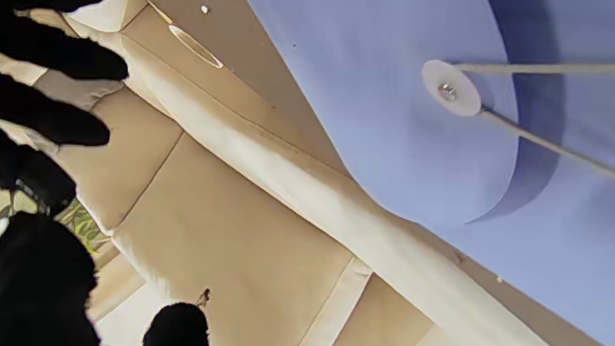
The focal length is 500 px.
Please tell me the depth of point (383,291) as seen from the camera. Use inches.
22.3 in.
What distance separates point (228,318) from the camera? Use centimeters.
60.4 cm.
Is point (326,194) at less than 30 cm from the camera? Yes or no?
No.
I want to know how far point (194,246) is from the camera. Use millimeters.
681 mm.
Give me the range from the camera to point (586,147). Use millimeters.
195 mm.
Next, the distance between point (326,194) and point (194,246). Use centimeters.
20.1 cm.
